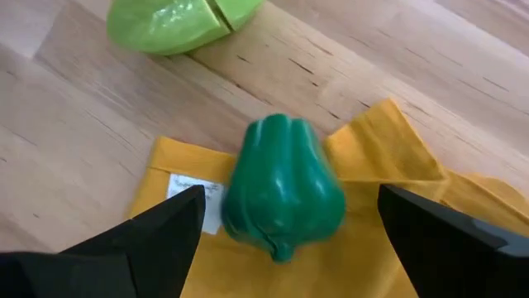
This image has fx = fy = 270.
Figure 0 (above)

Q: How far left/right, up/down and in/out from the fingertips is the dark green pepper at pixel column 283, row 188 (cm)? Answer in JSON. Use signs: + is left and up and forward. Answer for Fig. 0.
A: {"left_cm": 0.6, "up_cm": 0.9, "forward_cm": -1.1}
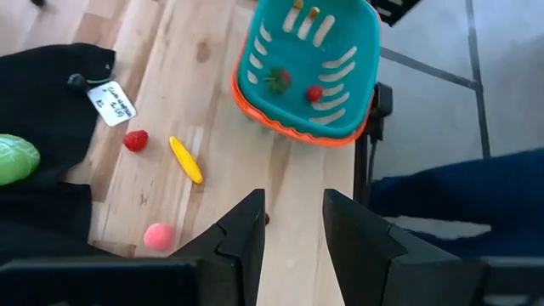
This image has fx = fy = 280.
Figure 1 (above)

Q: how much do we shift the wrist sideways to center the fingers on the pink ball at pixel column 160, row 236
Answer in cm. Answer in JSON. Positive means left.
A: {"left_cm": 13.5}
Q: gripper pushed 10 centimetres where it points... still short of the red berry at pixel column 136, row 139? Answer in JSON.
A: {"value": true}
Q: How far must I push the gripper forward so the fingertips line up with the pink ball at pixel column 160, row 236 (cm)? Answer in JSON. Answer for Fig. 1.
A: {"value_cm": 15.4}
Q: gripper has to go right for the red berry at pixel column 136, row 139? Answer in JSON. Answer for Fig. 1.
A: {"value": false}
